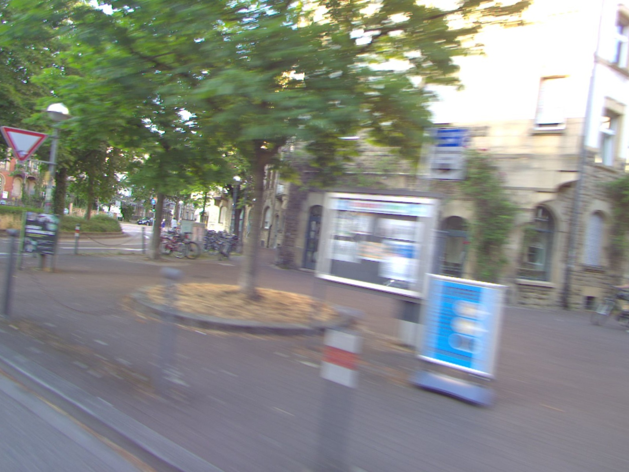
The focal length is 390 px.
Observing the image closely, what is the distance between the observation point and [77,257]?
39.3ft

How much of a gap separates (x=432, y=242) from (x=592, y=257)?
46.3 feet

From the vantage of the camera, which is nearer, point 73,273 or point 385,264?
point 385,264

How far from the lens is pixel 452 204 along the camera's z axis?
43.4 feet

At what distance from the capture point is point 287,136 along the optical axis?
4.04 meters

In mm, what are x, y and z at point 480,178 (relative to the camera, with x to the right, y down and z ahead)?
(5438, -1794, 12598)

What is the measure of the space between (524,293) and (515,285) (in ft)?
1.78

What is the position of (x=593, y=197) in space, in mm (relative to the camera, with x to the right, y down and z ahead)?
(10324, -1373, 14107)

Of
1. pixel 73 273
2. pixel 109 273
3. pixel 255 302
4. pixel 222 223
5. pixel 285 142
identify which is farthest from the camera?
pixel 222 223

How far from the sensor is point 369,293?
4.57 meters

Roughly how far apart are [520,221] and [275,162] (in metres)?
8.87

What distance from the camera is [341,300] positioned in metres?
9.83

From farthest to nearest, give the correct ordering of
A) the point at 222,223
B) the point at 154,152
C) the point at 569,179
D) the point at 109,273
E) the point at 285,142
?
the point at 222,223 > the point at 569,179 > the point at 154,152 > the point at 109,273 > the point at 285,142

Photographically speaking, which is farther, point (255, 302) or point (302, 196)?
point (302, 196)

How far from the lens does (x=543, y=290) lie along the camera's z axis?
43.1ft

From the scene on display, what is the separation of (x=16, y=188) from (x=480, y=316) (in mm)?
73442

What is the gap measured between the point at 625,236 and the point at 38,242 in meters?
19.1

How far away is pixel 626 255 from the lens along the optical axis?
14.3 m

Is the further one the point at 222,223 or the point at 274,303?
the point at 222,223

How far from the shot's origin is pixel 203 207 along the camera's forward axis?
44140 mm

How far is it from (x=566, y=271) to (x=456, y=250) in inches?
190

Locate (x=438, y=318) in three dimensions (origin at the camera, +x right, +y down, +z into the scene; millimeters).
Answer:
(1352, 857, 4155)

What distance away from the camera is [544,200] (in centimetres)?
1185
